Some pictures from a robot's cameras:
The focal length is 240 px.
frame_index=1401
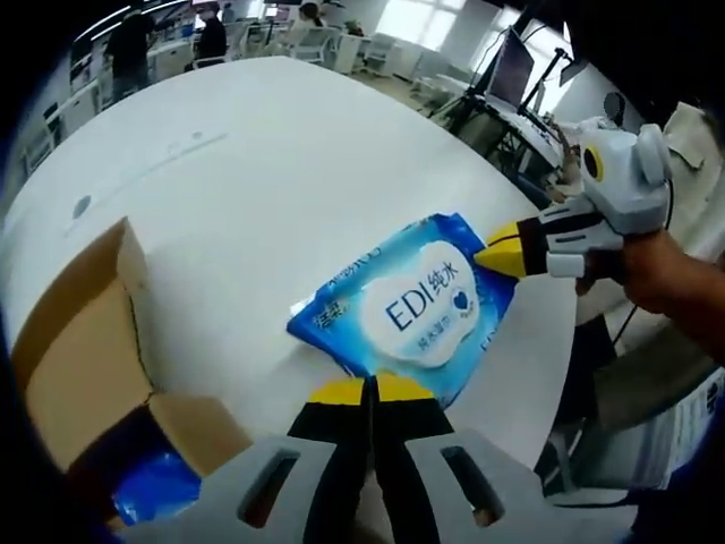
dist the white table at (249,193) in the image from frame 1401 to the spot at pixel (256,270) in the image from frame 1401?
Just about 9.2 centimetres.
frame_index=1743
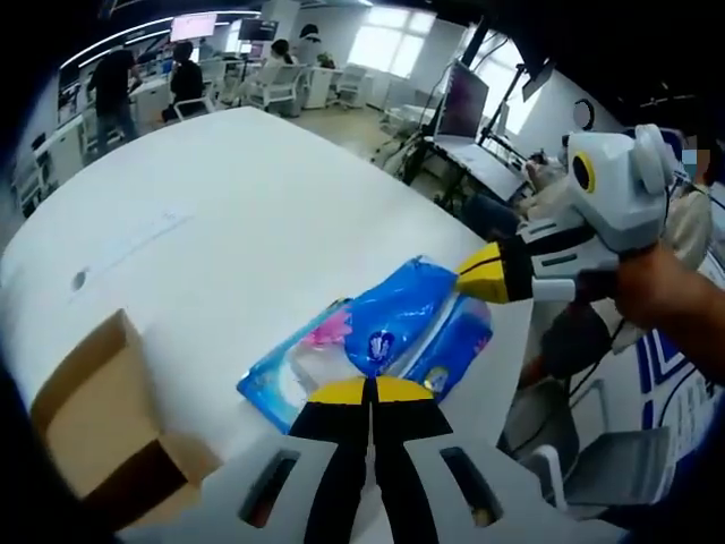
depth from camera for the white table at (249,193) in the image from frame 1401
That's 21.2 centimetres.
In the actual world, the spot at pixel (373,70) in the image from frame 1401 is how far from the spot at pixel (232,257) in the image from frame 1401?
My estimate is 463.7 centimetres.
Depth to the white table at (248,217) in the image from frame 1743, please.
I'd estimate 34.4 centimetres.
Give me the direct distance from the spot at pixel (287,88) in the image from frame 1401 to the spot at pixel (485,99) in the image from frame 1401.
47.1 centimetres or so.
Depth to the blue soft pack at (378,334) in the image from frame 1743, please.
Approximately 12.5 centimetres.
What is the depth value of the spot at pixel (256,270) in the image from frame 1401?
It's about 17.5 centimetres away.
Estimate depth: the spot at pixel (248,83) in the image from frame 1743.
The camera is 181.3 centimetres from the spot at pixel (248,83) in the image from frame 1743.
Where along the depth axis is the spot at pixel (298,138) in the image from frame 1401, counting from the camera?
Approximately 28.4 centimetres.
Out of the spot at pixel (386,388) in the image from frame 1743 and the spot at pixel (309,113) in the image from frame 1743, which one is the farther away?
It's the spot at pixel (309,113) in the image from frame 1743.
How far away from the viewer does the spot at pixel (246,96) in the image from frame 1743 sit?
Close to 195.5 centimetres.
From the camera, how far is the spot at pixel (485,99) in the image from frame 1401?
Its depth is about 43.3 centimetres.
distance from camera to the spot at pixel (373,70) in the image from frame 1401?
The depth is 316.8 centimetres.
